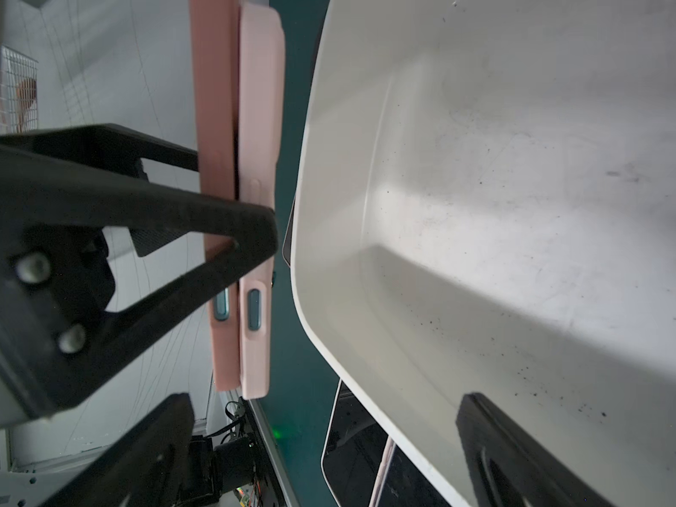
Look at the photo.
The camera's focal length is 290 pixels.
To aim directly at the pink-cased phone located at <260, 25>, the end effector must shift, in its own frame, up.
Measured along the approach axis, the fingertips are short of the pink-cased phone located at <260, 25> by 4 cm.
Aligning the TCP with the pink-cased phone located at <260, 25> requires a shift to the left.
